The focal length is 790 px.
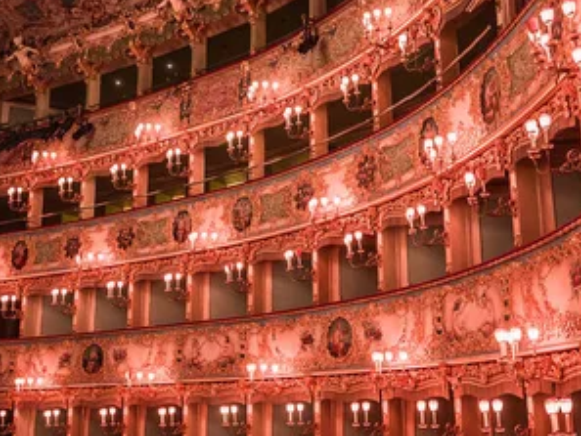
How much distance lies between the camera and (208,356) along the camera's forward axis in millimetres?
16656

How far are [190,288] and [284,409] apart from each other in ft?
11.7

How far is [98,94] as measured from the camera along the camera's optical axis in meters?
22.2

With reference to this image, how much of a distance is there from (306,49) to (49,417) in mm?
11489

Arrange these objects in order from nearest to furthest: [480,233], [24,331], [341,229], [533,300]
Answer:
[533,300] < [480,233] < [341,229] < [24,331]

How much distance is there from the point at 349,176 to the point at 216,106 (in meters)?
5.21

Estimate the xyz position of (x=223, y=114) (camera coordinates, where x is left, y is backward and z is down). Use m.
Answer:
(1.51, -18.39, -2.38)

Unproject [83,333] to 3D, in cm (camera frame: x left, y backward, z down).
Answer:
(496, -1929, 278)

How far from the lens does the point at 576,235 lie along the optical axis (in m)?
7.68

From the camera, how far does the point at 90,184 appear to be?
2113 cm

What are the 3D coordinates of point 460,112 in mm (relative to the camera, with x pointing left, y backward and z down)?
(-2456, -11312, -1521)

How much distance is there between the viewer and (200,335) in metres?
16.9

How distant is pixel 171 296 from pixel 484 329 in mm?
10779

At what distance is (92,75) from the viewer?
72.3 ft

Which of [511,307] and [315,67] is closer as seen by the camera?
[511,307]

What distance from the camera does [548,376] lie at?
27.9 ft

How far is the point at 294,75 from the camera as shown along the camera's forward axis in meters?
16.9

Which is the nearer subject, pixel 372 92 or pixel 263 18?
pixel 372 92

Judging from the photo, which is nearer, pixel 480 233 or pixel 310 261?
pixel 480 233

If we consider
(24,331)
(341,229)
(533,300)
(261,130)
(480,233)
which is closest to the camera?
(533,300)

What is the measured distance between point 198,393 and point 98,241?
17.0 ft

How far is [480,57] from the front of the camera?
10559mm

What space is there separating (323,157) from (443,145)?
154 inches
